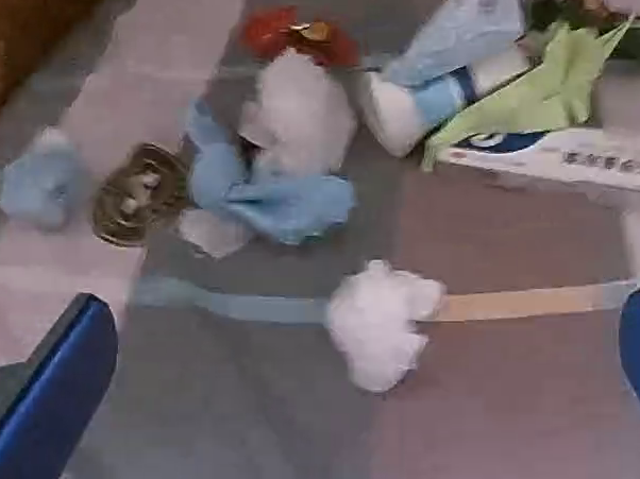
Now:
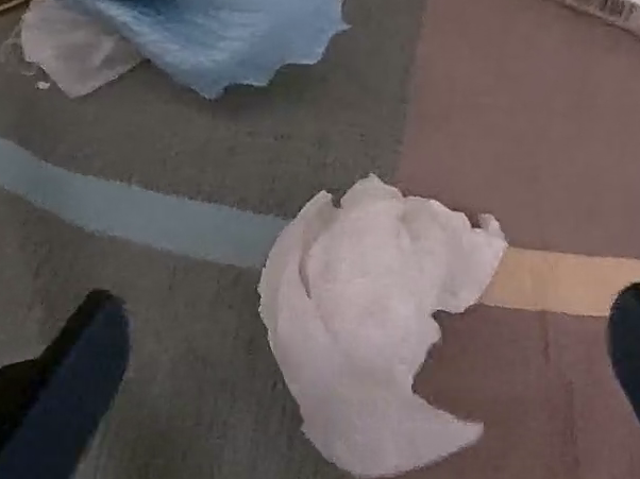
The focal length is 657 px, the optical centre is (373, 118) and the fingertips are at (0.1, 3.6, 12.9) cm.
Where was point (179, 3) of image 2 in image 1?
[269, 201]
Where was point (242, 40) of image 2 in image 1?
[306, 214]
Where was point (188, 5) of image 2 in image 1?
[274, 201]
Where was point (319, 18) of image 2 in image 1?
[343, 200]
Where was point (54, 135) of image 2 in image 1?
[211, 277]
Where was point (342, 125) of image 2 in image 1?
[362, 249]
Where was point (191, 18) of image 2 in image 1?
[277, 207]
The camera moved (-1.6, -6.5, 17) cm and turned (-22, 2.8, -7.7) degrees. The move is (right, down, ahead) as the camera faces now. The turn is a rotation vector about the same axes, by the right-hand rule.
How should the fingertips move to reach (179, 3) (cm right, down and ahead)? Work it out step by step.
In image 1: (269, 201)
Lens distortion: too large to triangulate
Depth by eye ~ 15.8 cm
Right of the camera ~ -4.9 cm
Down from the camera ~ -2.9 cm
From the fingertips = (right, down, depth) - fingertips = (-4.9, -2.9, 15.8) - (0.1, 3.6, 12.9) = (-5.0, -6.5, 2.9) cm
Would closing now pinch that exact spot? no
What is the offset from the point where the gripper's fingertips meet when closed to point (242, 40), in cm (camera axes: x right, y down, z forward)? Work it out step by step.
In image 1: (306, 214)
Lens distortion: too large to triangulate
Depth by eye ~ 15.3 cm
Right of the camera = (x - centre x) * depth / focal length = (242 - 373) * 15.3 / 657 = -3.1 cm
Down from the camera = (y - centre y) * depth / focal length = (40 - 118) * 15.3 / 657 = -1.8 cm
From the fingertips = (right, down, depth) - fingertips = (-3.1, -1.8, 15.3) - (0.1, 3.6, 12.9) = (-3.2, -5.4, 2.4) cm
Would closing now pinch that exact spot? no
